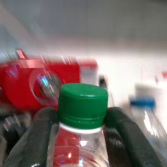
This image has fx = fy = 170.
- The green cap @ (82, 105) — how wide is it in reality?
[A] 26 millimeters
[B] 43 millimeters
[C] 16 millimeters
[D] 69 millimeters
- A
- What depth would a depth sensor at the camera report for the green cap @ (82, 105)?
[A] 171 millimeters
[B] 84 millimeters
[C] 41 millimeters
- B
